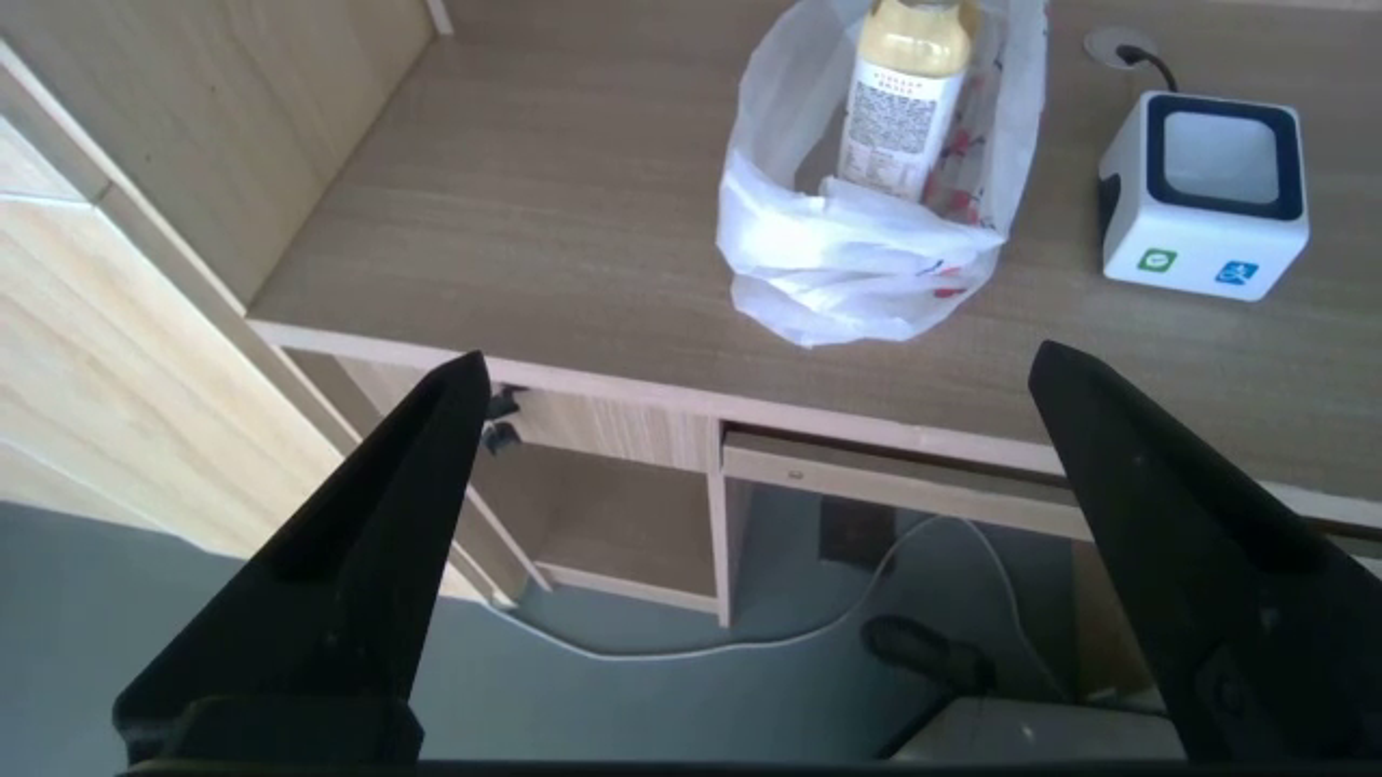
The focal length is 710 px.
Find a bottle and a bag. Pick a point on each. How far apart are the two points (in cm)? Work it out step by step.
Bottle: at (914, 39), depth ≈ 34.6 cm
Bag: at (860, 262), depth ≈ 36.0 cm
Gap across the image ≈ 11.0 cm
Depth gap = 36.0 − 34.6 = 1.4 cm
Total distance = √(gap across the image² + depth gap²) = √(11.0² + 1.4²) = 11.1 cm
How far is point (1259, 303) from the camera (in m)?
0.422
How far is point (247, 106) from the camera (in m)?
0.412
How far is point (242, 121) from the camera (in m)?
0.411
